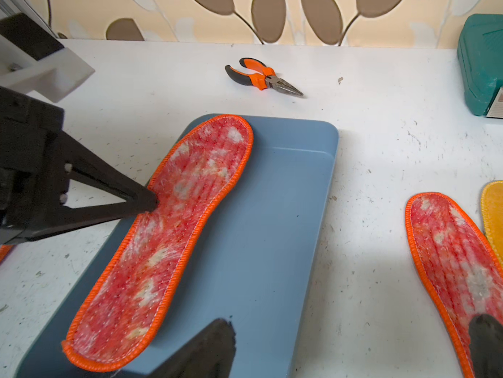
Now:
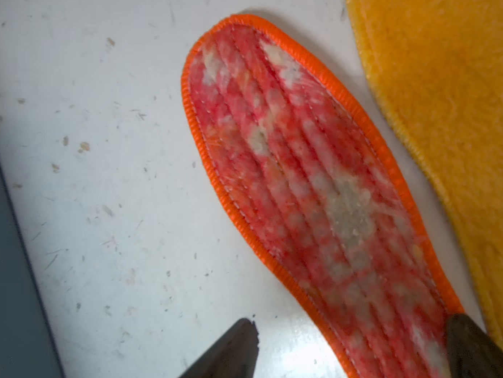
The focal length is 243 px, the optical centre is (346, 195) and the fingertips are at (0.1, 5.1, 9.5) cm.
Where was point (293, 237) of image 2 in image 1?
[448, 284]
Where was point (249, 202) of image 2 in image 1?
[429, 260]
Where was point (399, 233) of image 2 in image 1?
out of view
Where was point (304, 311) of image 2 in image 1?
[444, 325]
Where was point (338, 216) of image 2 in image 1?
[472, 284]
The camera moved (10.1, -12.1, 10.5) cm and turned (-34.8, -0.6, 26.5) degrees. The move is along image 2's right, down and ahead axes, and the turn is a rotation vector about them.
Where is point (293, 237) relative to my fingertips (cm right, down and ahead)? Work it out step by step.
Same point in image 1: (448, 284)
Lens distortion: small
Without the rotation = (448, 284) rotated by (34.8, 0.6, -26.5) degrees = (449, 79)
Disparity in y = 79 − 237 = -158 px
Pixels from centre = 79 − 195 = -116 px
Depth = (focal length × move down − pixels from centre × move ahead) / disparity = (243 × (-12.1) − (-116) × 10.5) / (-158) = (-2940.3 − (-1218)) / (-158) = -1722.3 / (-158) = 10.9 cm
Right of the camera = (x − centre x) × depth / focal length = (293 − 346) × 10.9 / 243 = -2.4 cm
Down from the camera = (y − centre y) × depth / focal length = (237 − 195) × 10.9 / 243 = 1.9 cm
Offset = (right, down, depth) − fingertips = (-2.4, 1.9, 10.9) − (0.1, 5.1, 9.5) = (-2.5, -3.2, 1.4) cm
Between the fingers? no
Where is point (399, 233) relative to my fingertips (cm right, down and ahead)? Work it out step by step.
Same point in image 1: out of view, so can't triangulate
Depth by eye ≈ 9.4 cm
Right of the camera = (x − centre x) × depth / focal length = (399 − 346) × 9.4 / 243 = 2.1 cm
Down from the camera = (y − centre y) × depth / focal length = (233 − 195) × 9.4 / 243 = 1.5 cm
Offset = (right, down, depth) − fingertips = (2.1, 1.5, 9.4) − (0.1, 5.1, 9.5) = (2.0, -3.6, -0.1) cm
Between the fingers? no
